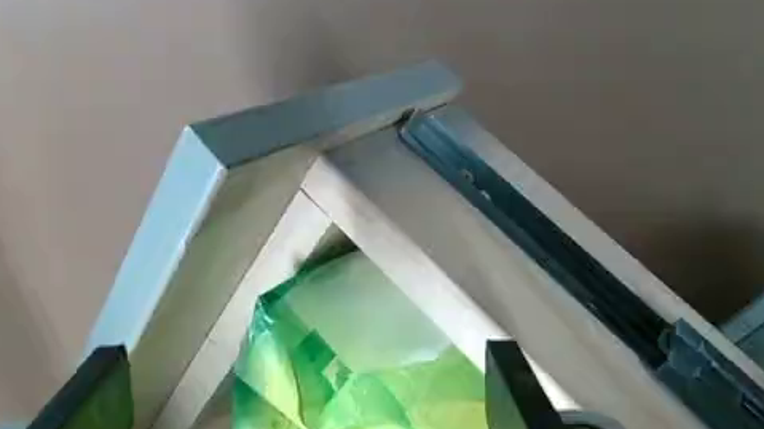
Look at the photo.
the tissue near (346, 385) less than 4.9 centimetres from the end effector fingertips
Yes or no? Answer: yes
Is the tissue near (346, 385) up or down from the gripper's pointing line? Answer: down
